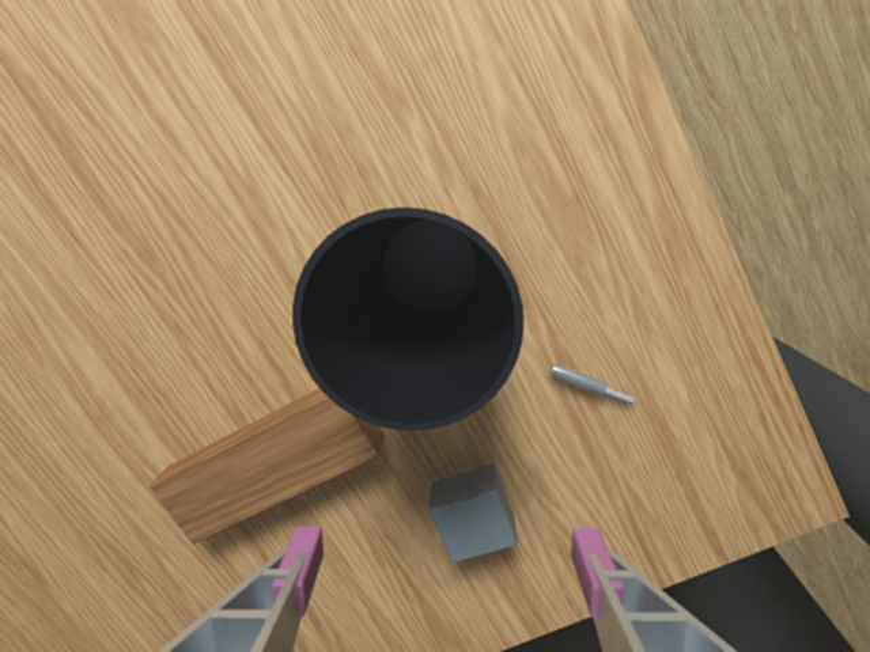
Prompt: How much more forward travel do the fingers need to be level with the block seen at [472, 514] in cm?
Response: 15.0

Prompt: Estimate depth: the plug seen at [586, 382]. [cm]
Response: 30.6

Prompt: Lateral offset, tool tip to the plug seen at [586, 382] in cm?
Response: 7.7 right

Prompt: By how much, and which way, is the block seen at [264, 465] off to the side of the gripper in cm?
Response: 10.2 left

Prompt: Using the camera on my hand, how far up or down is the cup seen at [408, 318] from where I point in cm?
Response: 1.5 up

